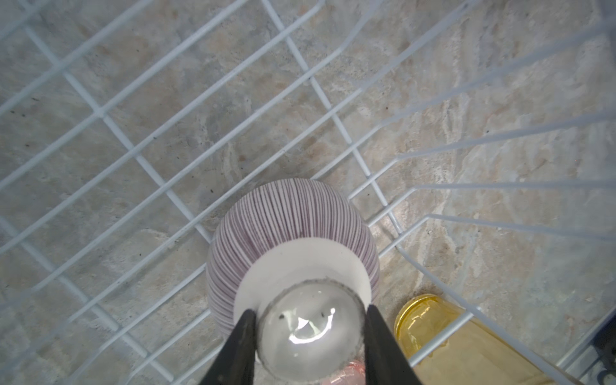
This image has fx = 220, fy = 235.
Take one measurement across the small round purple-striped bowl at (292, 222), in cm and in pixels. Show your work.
Physical size ≈ 9.0 cm
Edges: (207, 268), (370, 232)
Size in pixels = sqrt((370 - 207)^2 + (268 - 232)^2) = 167 px
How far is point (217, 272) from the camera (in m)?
0.108
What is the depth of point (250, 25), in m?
0.146
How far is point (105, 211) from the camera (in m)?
0.150
